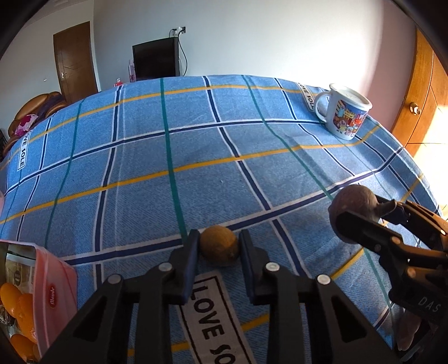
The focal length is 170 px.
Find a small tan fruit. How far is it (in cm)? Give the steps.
Position in the image: (219, 248)
Opposite edges: (199, 244), (238, 246)
Size in pixels = √((238 - 199)² + (246 - 244)²) = 39 px
Physical size ≈ 2.5 cm
Depth = focal length × physical size / size in pixels = 170 × 2.5 / 39 = 10.9 cm
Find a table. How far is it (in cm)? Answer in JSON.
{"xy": [196, 156], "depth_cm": 19.3}
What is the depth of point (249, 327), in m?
0.087
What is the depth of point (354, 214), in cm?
8.6
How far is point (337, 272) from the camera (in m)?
0.108
